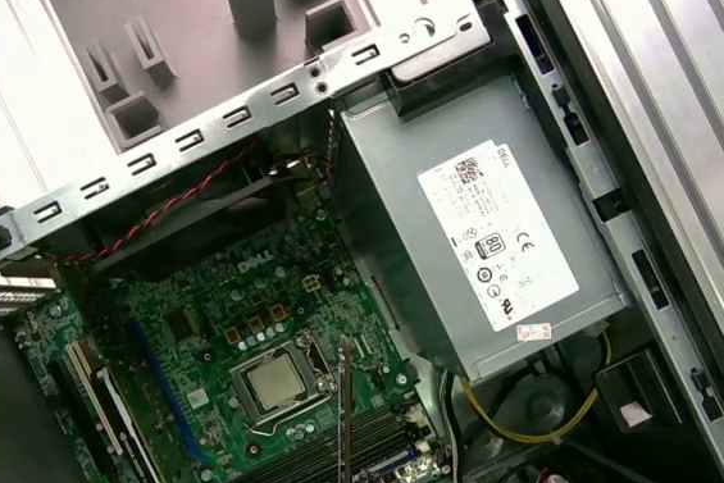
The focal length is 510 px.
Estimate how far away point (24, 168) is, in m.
0.38
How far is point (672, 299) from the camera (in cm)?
21.4
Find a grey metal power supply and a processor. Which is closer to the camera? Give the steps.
Grey metal power supply: at (481, 224), depth ≈ 22.4 cm
Processor: at (277, 384), depth ≈ 36.1 cm
Comparison: 22.4 < 36.1
Answer: grey metal power supply
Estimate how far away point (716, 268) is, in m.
0.20
